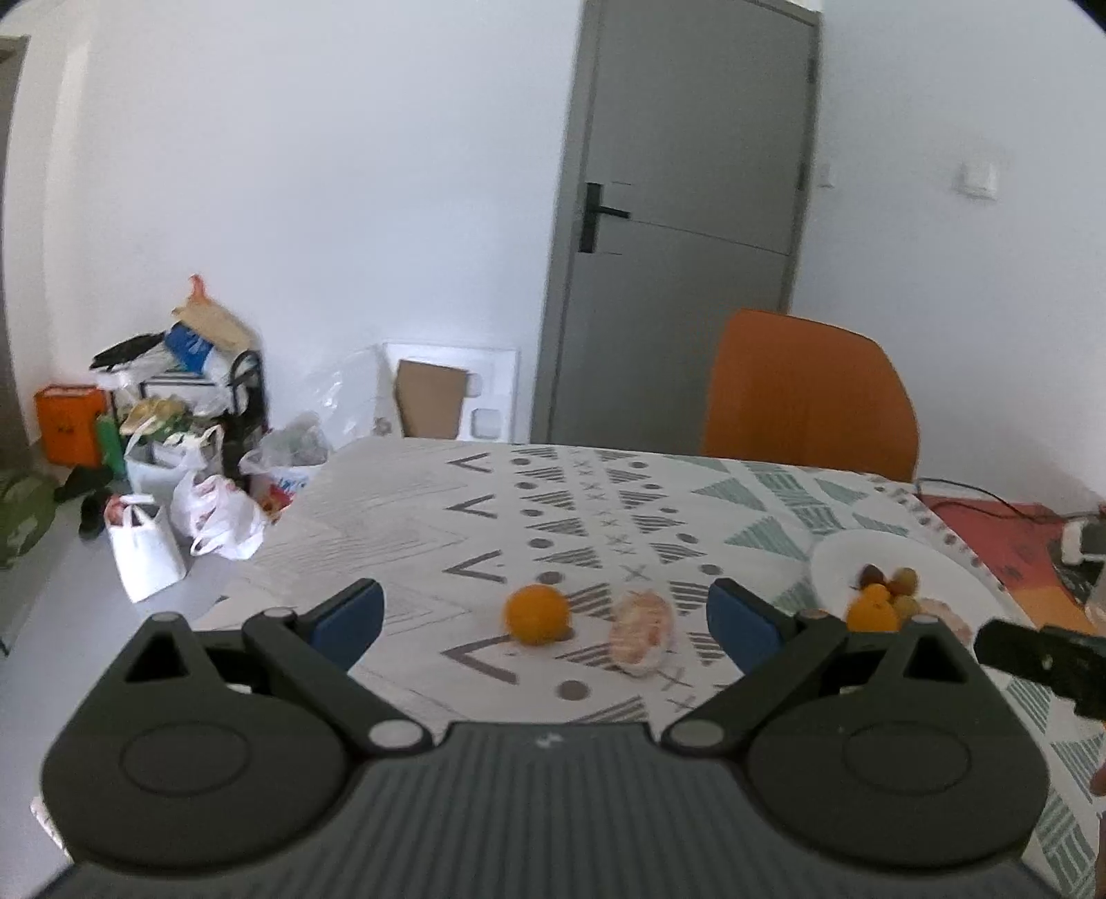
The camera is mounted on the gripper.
Sliding the white tote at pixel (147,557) straight sideways in the image until it meets the orange at pixel (536,613), which direction would it travel: left or right?
(a) left
(b) right
b

Is the strip of image to the left of the white plate at pixel (838,560) narrower than the strip to its right?
(a) yes
(b) no
b

Is there more horizontal room between the white tote and the right edge of the photo than between it and the left edge?
(a) no
(b) yes
b

If a robot cleared objects in order of distance from the camera, nearest first, would the orange at pixel (536,613) be cleared before the white tote?
(a) no
(b) yes
b

